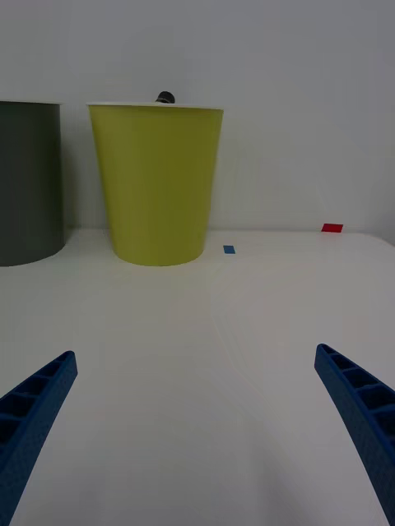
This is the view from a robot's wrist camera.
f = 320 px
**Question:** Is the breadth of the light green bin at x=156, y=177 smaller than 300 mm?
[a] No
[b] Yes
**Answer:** b

